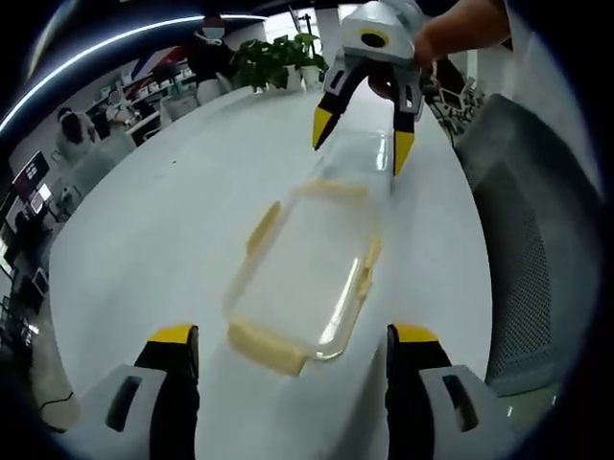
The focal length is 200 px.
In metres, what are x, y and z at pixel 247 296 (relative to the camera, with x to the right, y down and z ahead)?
(-0.049, 0.057, 0.169)

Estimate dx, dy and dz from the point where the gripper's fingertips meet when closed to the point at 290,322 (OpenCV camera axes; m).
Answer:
(-0.007, 0.021, 0.026)

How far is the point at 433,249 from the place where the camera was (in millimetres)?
174

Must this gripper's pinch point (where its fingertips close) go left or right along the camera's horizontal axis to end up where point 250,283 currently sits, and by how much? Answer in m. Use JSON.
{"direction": "left", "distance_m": 0.044}

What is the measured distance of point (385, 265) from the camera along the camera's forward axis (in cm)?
17.2

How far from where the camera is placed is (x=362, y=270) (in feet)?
0.566

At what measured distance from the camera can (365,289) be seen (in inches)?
6.29

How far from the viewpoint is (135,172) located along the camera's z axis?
1.462 feet

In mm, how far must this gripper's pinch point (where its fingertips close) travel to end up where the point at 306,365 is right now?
48

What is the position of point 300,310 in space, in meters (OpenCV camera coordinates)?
(-0.001, 0.063, 0.156)

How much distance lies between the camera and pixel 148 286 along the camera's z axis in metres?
0.186

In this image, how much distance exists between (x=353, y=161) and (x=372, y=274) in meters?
0.187

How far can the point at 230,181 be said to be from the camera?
292mm

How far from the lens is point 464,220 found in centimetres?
18.9

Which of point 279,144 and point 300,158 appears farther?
point 279,144

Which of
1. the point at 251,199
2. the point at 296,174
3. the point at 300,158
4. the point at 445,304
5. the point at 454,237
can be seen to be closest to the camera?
the point at 445,304

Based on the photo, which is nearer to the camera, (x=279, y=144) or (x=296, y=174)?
(x=296, y=174)

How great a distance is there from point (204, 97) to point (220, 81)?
0.181 metres

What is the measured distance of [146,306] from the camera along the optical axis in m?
0.168

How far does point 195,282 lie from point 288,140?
0.985 ft

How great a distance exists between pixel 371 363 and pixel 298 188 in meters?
0.213

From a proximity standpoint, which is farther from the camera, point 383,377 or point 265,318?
point 265,318

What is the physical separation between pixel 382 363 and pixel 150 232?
0.333 meters

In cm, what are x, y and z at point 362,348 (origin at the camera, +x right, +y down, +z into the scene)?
(4.5, 8.7, 13.0)

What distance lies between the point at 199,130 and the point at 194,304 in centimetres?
59.9

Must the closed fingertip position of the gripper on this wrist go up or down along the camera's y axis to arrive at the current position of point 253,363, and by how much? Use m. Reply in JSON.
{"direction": "down", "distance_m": 0.051}

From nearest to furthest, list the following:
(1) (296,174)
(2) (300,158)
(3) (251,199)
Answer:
(3) (251,199)
(1) (296,174)
(2) (300,158)
